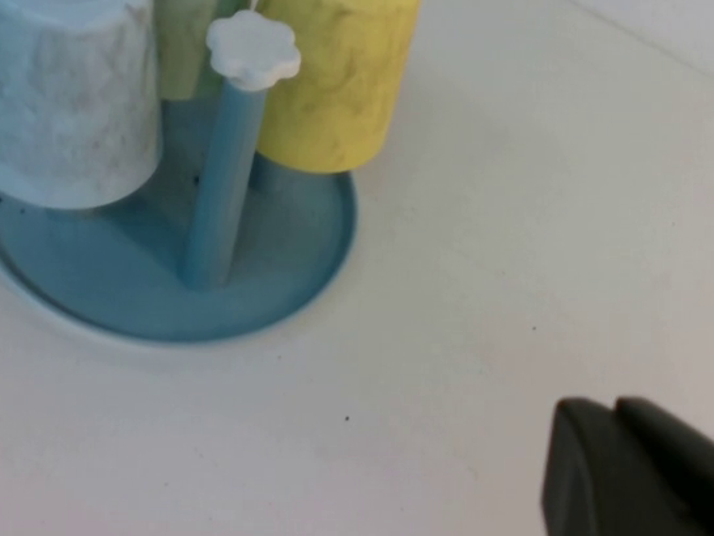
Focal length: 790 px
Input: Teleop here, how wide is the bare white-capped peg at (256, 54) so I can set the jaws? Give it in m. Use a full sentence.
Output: Side to side, the width of the bare white-capped peg at (256, 54) is about 0.031 m.
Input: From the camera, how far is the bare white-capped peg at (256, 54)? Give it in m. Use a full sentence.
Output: Looking through the camera, the bare white-capped peg at (256, 54) is about 0.265 m away.
